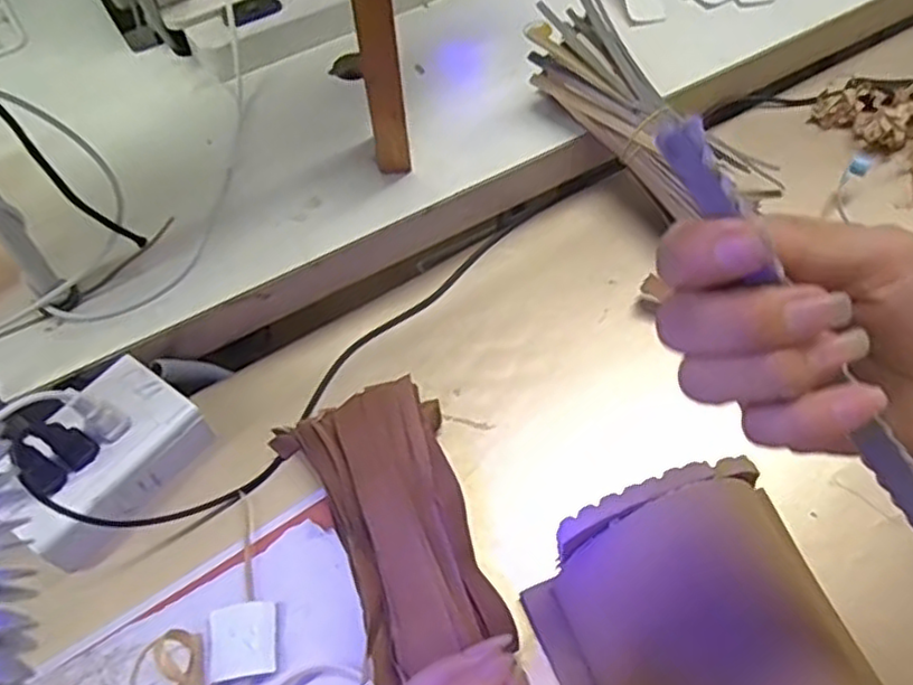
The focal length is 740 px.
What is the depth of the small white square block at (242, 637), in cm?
42.1
